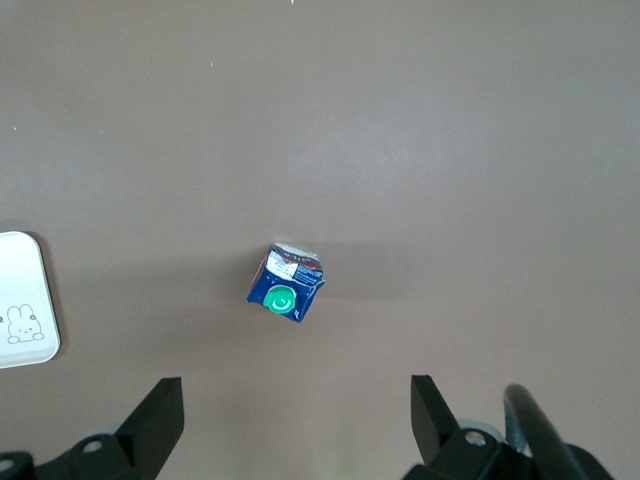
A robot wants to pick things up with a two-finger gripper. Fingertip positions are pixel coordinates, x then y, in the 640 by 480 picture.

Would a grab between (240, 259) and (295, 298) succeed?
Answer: No

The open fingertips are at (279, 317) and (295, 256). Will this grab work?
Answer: Yes

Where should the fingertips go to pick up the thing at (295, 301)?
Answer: [[252, 270], [321, 301]]

